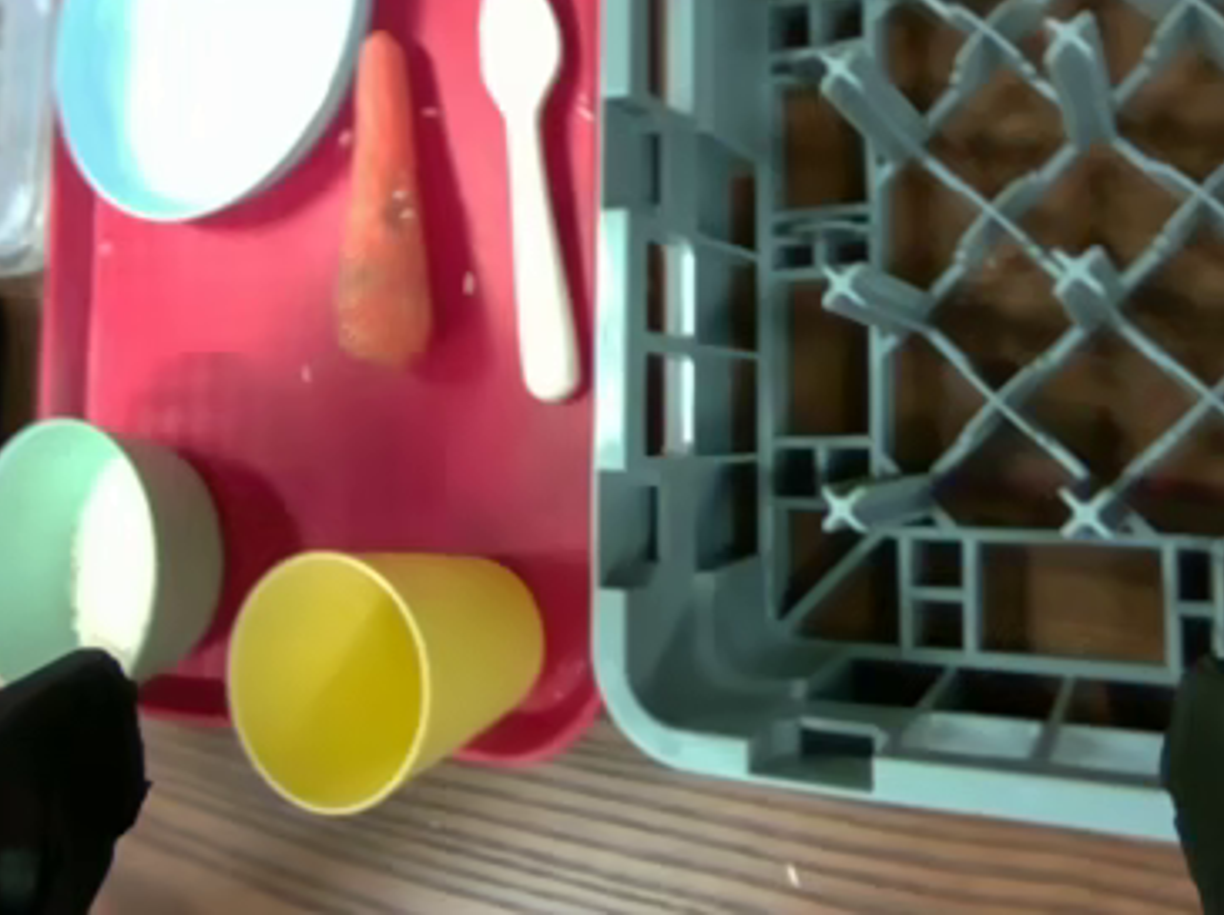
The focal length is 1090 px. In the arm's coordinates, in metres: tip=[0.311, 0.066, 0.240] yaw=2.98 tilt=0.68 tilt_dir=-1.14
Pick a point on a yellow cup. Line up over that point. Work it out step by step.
Yellow cup: at (440, 611)
Going straight down, the gripper lands at: (1000, 528)
Offset right in the picture ≈ -0.156 m
Offset up in the picture ≈ -0.026 m
Picture right, in the arm's axes = (cos(yaw), sin(yaw)) = (cos(2.98), sin(2.98)) = (-0.987, 0.161)
Picture up, in the arm's axes = (-sin(yaw), cos(yaw)) = (-0.161, -0.987)
Move = offset right · picture right + offset up · picture up = -0.156 · (-0.987, 0.161) + (-0.026) · (-0.161, -0.987) = (0.158, 0.001) m
Target = tip + move = (0.311, 0.066) + (0.158, 0.001) = (0.469, 0.067) m
Distance to move = √(0.158² + 0.001²) = 0.158 m
Lined up already (within 0.02 m)? 0.158 ≥ 0.02, so no
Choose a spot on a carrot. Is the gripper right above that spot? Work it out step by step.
Carrot: at (380, 296)
Going straight down, the gripper lands at: (1000, 528)
Offset right in the picture ≈ -0.209 m
Offset up in the picture ≈ 0.075 m
Picture right, in the arm's axes = (cos(yaw), sin(yaw)) = (cos(2.98), sin(2.98)) = (-0.987, 0.161)
Picture up, in the arm's axes = (-sin(yaw), cos(yaw)) = (-0.161, -0.987)
Move = offset right · picture right + offset up · picture up = -0.209 · (-0.987, 0.161) + 0.075 · (-0.161, -0.987) = (0.194, -0.108) m
Target = tip + move = (0.311, 0.066) + (0.194, -0.108) = (0.505, -0.042) m
Distance to move = √(0.194² + (-0.108)²) = 0.222 m
Lined up (within 0.02 m)? 0.222 ≥ 0.02, so no
